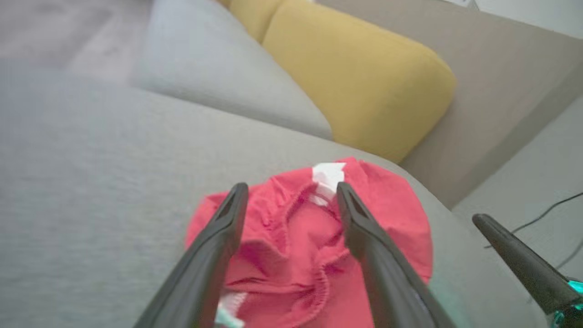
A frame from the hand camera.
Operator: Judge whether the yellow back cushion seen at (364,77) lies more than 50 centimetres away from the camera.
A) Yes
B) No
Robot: A
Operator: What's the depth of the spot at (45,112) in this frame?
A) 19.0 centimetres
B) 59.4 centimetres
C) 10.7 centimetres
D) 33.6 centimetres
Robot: A
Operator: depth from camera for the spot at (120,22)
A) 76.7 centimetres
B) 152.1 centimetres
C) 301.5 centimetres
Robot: B
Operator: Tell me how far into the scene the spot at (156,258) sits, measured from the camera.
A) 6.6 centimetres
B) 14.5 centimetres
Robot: B
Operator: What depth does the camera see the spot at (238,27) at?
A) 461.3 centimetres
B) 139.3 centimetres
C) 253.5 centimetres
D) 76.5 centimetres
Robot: B
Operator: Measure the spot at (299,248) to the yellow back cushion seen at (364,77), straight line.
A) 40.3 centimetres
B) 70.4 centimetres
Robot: B
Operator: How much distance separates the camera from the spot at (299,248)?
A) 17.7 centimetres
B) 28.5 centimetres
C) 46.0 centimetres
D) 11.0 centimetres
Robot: A
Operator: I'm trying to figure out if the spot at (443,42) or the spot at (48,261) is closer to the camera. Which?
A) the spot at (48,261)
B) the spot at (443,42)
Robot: A
